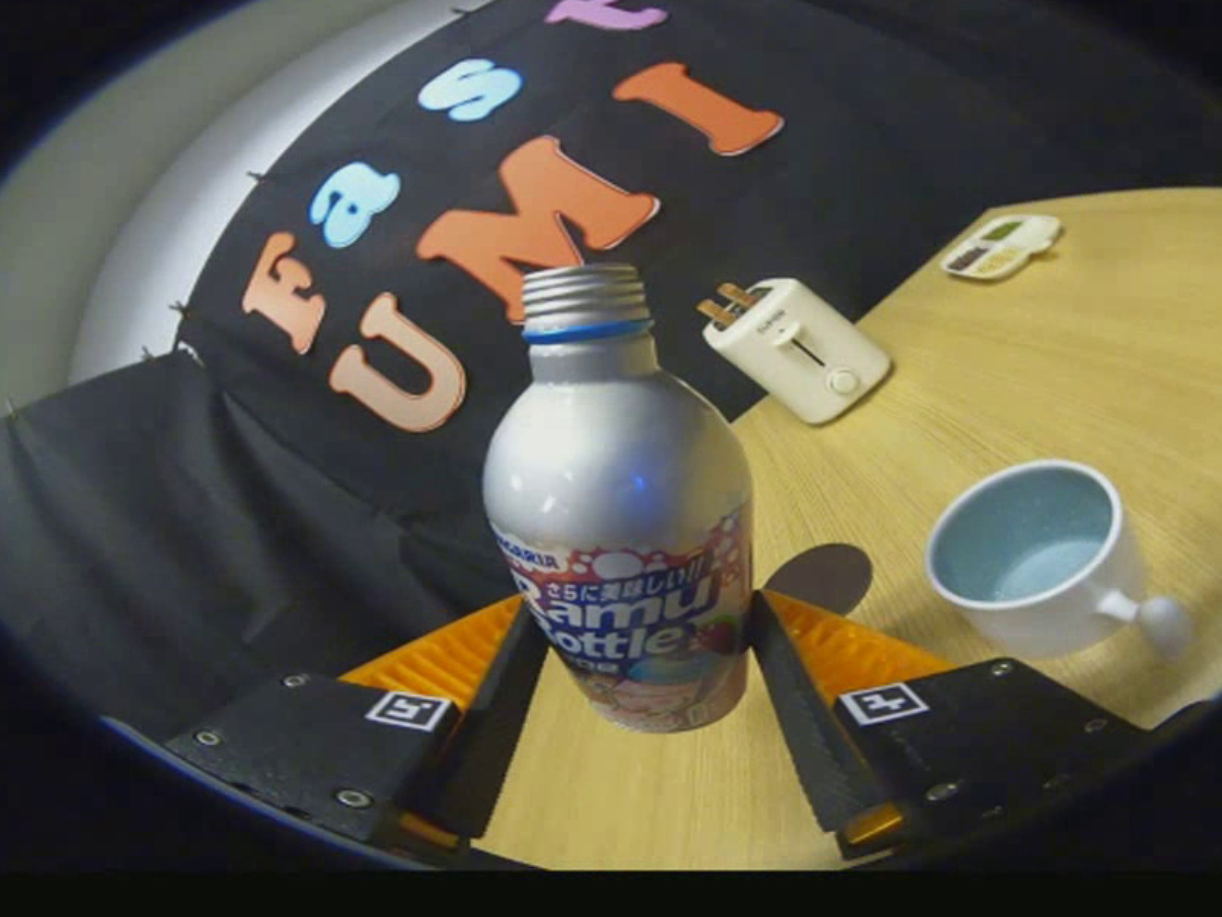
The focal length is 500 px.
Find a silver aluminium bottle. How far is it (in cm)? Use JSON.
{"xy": [620, 497], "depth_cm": 10.0}
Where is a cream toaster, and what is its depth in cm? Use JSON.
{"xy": [797, 349], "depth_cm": 50.3}
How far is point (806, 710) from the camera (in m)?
0.083
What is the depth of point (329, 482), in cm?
123.6
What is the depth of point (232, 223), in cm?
93.4
